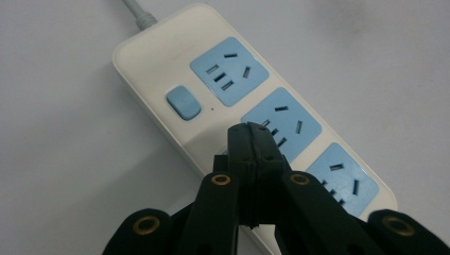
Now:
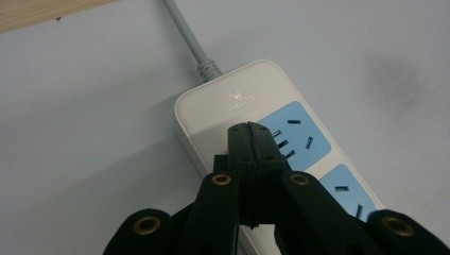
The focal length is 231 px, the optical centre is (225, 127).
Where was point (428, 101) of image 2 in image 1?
[375, 27]
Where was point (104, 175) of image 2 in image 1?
[63, 136]
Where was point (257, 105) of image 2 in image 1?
[193, 46]
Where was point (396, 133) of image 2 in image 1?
[345, 61]
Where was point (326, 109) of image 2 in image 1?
[274, 48]
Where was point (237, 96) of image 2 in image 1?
[172, 39]
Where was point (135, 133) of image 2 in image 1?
[88, 95]
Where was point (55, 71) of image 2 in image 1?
out of view
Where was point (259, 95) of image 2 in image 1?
[194, 36]
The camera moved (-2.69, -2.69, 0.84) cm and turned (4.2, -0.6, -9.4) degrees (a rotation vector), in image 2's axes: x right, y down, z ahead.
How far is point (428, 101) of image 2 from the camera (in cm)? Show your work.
Match in image 1: (375, 27)
Lens distortion: small
Corrected for the turn = (375, 27) rotated by (-4.2, 0.6, 9.4) degrees = (387, 71)
Disparity in x = 387 - 428 = -41 px
Pixels from centre = 387 - 225 = 162 px
Depth = (focal length * move right - pixels from centre * move ahead) / disparity = (231 * (-2.69) - 162 * 0.84) / (-41) = (-621.39 - 136.08) / (-41) = -757.47 / (-41) = 18.5 cm
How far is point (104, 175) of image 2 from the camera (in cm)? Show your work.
Match in image 1: (63, 136)
Lens distortion: small
Corrected for the turn = (63, 136) rotated by (-4.2, 0.6, 9.4) degrees = (66, 127)
Disparity in y = 127 - 175 = -48 px
Pixels from centre = 127 - 127 = 0 px
Depth = (focal length * move down - pixels from centre * move ahead) / disparity = (231 * (-2.69) - 0 * 0.84) / (-48) = (-621.39 - 0) / (-48) = -621.39 / (-48) = 12.9 cm
